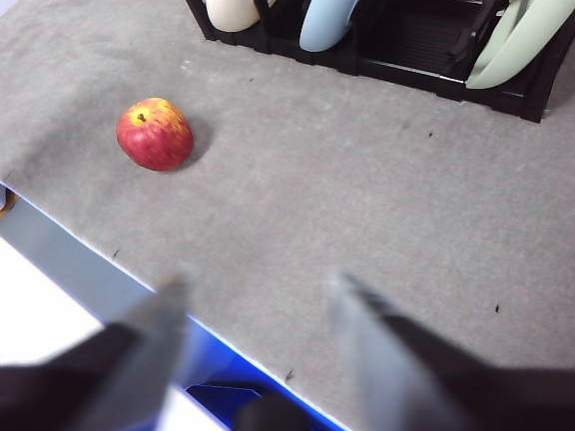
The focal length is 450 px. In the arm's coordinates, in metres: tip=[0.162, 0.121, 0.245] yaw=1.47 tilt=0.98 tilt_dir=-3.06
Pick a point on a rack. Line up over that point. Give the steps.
Rack: at (420, 40)
Going straight down, the gripper lands at: (348, 408)
Offset right in the image ≈ 0.112 m
Offset up in the image ≈ 0.344 m
Image right, in the arm's axes = (cos(yaw), sin(yaw)) = (cos(1.47), sin(1.47)) = (0.101, 0.995)
Image up, in the arm's axes = (-sin(yaw), cos(yaw)) = (-0.995, 0.101)
Move = offset right × image right + offset up × image up = 0.112 × (0.101, 0.995) + 0.344 × (-0.995, 0.101) = (-0.331, 0.146) m
Goal = tip + move = (0.162, 0.121) + (-0.331, 0.146) = (-0.169, 0.267) m
Length of the move = √((-0.331)² + 0.146²) = 0.362 m
Lined up before moving (within 0.02 m)? 0.362 ≥ 0.02, so no
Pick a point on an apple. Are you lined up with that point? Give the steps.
Apple: at (154, 135)
Going straight down, the gripper lands at: (348, 408)
Offset right in the image ≈ -0.160 m
Offset up in the image ≈ 0.244 m
Image right, in the arm's axes = (cos(yaw), sin(yaw)) = (cos(1.47), sin(1.47)) = (0.101, 0.995)
Image up, in the arm's axes = (-sin(yaw), cos(yaw)) = (-0.995, 0.101)
Move = offset right × image right + offset up × image up = -0.160 × (0.101, 0.995) + 0.244 × (-0.995, 0.101) = (-0.259, -0.135) m
Goal = tip + move = (0.162, 0.121) + (-0.259, -0.135) = (-0.097, -0.014) m
Length of the move = √((-0.259)² + (-0.135)²) = 0.292 m
Lined up (within 0.02 m)? 0.292 ≥ 0.02, so no
